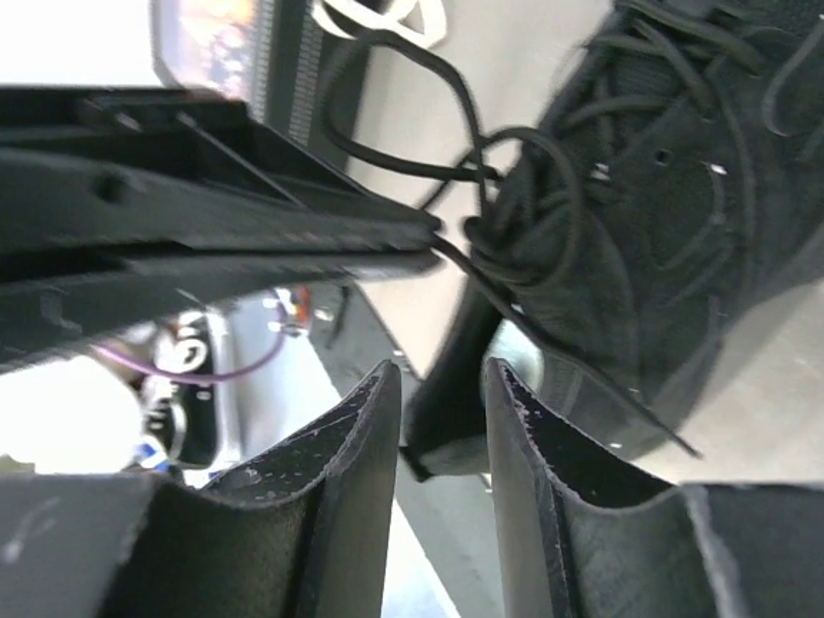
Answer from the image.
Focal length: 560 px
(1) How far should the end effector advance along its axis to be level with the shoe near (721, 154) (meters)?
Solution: 0.044 metres
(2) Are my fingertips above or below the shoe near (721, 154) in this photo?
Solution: Below
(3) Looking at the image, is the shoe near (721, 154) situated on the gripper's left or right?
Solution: Right
